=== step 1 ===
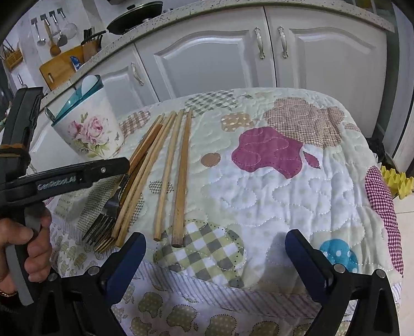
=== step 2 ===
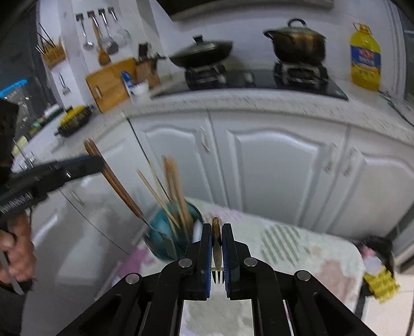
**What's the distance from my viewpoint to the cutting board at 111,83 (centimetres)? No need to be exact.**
Roughly 86 centimeters.

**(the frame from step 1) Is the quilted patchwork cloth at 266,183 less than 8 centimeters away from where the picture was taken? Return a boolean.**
false

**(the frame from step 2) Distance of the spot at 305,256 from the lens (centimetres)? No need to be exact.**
31 centimeters.

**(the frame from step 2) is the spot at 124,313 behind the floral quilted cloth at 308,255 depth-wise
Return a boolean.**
false

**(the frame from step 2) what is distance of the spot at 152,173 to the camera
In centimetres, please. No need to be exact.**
Roughly 97 centimeters from the viewpoint.

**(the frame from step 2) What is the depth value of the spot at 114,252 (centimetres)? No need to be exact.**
The spot at 114,252 sits about 76 centimeters away.

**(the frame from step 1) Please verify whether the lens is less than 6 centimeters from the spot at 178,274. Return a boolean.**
false

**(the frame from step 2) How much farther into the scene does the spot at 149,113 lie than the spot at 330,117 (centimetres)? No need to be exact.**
Around 30 centimeters, I think.

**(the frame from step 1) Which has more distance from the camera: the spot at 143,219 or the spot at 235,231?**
Probably the spot at 143,219.

